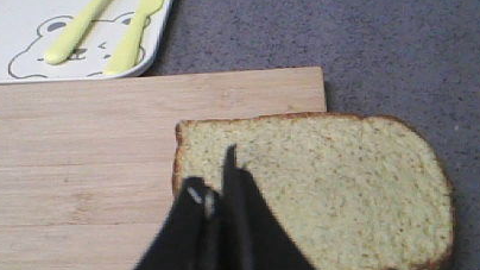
the bread at (355, 186) left-right relation to gripper: Right.
TCP to the bread at (355, 186) along tool axis: 16.0 cm.
